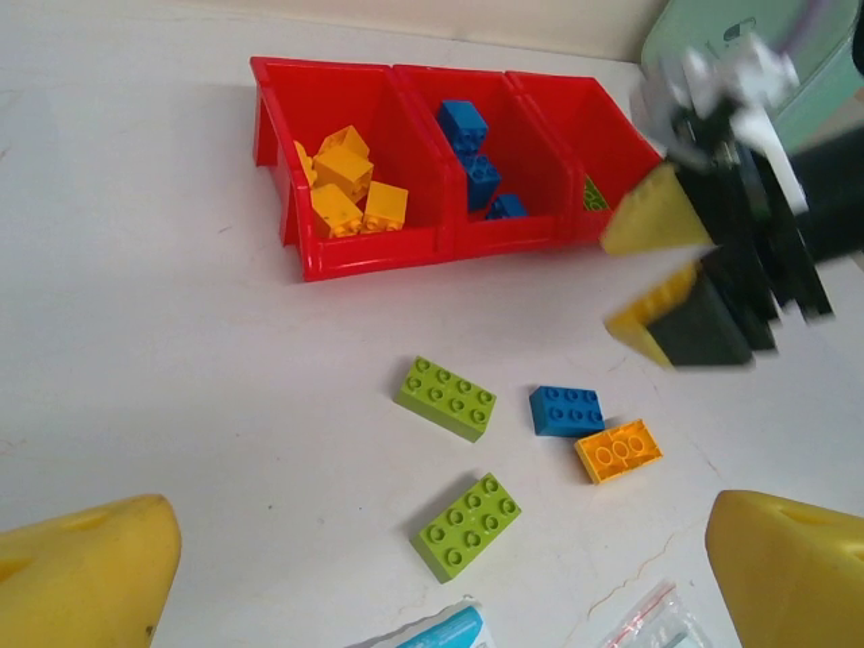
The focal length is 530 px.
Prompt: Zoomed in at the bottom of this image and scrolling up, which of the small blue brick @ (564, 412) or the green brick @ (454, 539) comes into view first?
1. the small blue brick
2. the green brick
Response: 2

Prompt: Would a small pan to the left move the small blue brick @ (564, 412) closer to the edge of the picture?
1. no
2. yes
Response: 2

